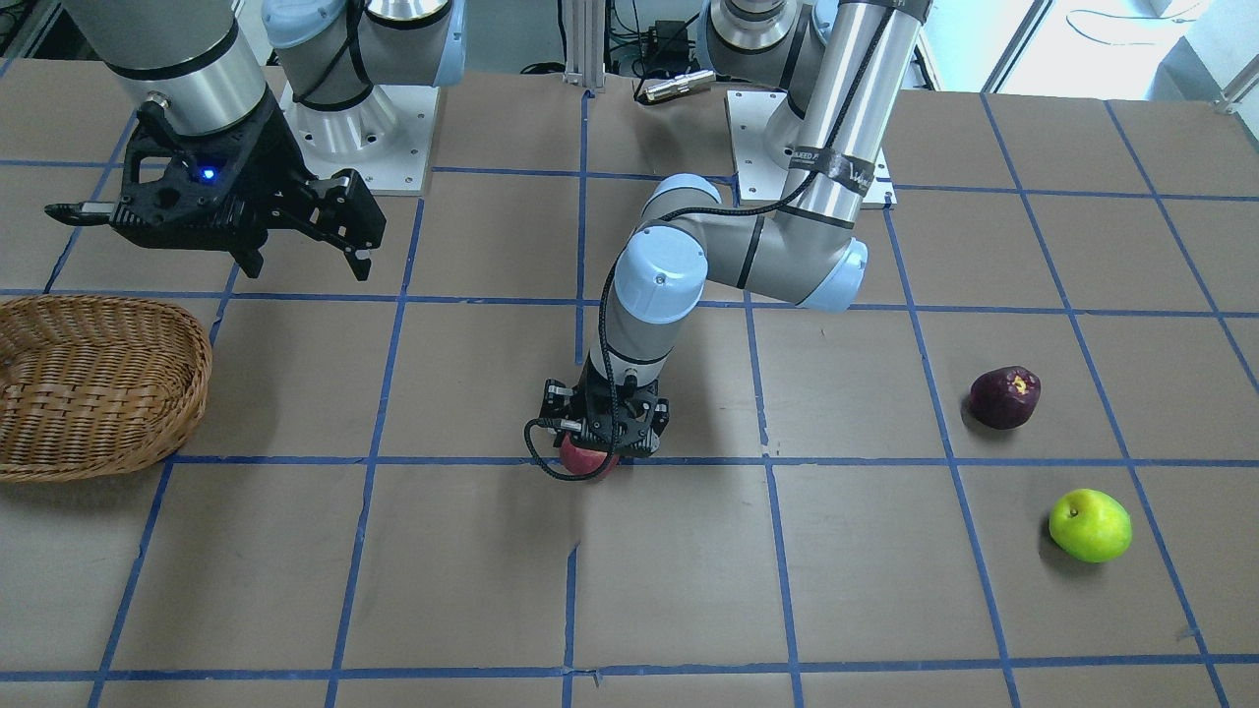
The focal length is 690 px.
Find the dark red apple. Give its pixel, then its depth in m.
(1000, 398), 0.850 m
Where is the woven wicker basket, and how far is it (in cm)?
(90, 386), 85.4 cm
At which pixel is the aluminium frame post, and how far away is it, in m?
(582, 21), 1.090 m
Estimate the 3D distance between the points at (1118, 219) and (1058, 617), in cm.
66.9
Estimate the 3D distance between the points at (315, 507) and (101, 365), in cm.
35.0
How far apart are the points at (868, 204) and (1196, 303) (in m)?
0.503
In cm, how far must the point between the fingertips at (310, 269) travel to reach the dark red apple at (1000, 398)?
78.8
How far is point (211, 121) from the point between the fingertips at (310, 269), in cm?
18.3
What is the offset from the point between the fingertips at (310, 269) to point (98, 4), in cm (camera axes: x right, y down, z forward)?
0.4, -10.2, -23.5
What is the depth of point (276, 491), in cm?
82.0
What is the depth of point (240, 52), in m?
0.406
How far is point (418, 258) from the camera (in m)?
0.995
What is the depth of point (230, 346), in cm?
90.8
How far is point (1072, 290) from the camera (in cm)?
103.0
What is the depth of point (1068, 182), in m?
1.142
